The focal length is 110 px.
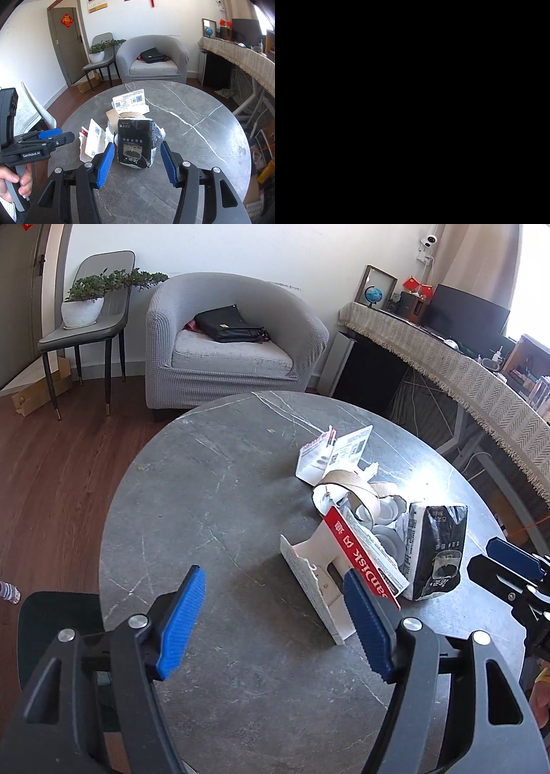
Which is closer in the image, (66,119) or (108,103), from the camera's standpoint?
(108,103)

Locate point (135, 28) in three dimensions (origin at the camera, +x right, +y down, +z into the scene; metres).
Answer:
(-0.036, -1.167, 1.182)

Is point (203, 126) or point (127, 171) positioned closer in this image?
point (127, 171)

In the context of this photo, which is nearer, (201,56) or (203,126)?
(203,126)

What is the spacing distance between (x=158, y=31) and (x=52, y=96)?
2.17 metres

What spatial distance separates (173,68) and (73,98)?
5.044 feet

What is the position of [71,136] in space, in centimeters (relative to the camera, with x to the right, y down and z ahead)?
(-11.1, 4.1, 15.3)

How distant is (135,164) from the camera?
146 millimetres

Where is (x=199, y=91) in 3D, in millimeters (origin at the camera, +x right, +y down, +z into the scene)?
(200, -67, 303)

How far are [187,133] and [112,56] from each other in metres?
1.45

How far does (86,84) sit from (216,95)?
2006 mm

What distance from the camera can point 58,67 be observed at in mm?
1655

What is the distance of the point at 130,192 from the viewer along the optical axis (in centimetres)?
12.8

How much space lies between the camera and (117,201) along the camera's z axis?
11.8 centimetres

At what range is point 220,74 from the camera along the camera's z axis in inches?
42.97

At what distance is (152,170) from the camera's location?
0.15 metres

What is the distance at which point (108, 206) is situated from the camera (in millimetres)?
111

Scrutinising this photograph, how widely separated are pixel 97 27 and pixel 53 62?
3.802 ft

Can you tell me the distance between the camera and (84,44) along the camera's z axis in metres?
2.16

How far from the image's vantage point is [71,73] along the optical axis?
200.9 centimetres

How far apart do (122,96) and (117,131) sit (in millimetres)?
82

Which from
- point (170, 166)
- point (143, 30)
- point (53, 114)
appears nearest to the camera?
point (170, 166)

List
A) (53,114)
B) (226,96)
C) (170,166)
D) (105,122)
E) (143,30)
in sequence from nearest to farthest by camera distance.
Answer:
1. (170,166)
2. (105,122)
3. (226,96)
4. (143,30)
5. (53,114)
